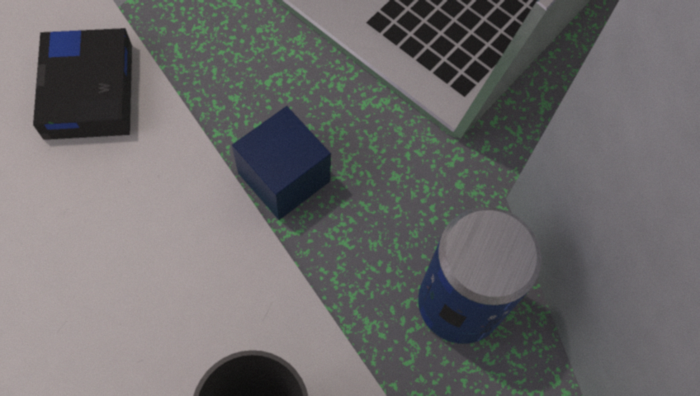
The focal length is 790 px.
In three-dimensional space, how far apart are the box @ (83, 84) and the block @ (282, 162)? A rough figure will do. 18 centimeters
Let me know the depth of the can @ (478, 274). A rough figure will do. 50 centimeters
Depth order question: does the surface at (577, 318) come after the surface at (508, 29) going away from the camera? no
